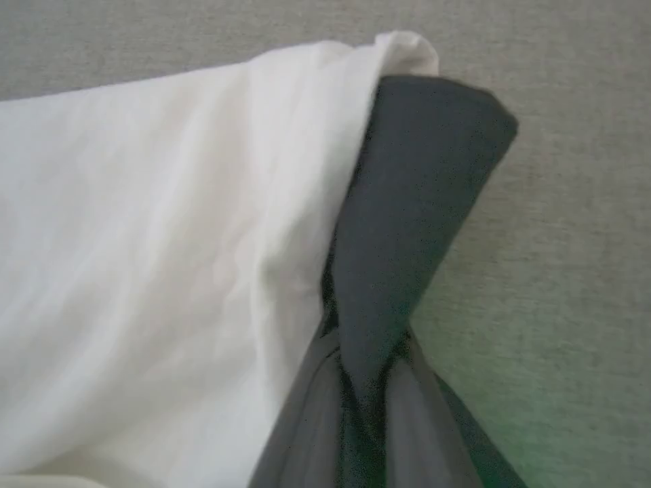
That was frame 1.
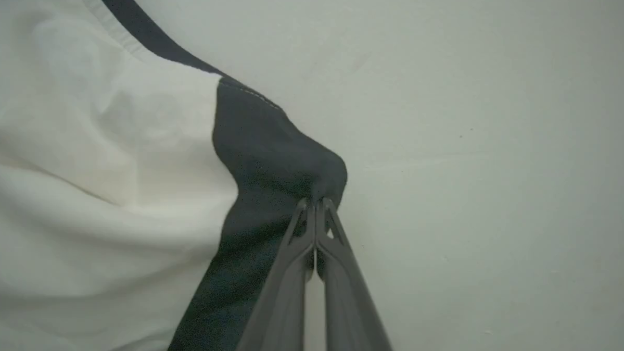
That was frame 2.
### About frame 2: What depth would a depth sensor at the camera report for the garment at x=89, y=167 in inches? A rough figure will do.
Approx. 5 inches.

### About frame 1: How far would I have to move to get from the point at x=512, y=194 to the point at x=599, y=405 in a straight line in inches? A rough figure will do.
Approx. 3 inches.

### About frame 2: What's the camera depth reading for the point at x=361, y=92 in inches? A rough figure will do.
Approx. 6 inches.

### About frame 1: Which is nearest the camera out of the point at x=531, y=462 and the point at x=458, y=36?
The point at x=531, y=462.

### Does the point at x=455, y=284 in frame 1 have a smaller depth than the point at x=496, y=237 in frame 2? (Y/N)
Y.

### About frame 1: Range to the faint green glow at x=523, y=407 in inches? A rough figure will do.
Approx. 4 inches.

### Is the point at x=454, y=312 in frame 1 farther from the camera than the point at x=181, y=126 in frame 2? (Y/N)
N.

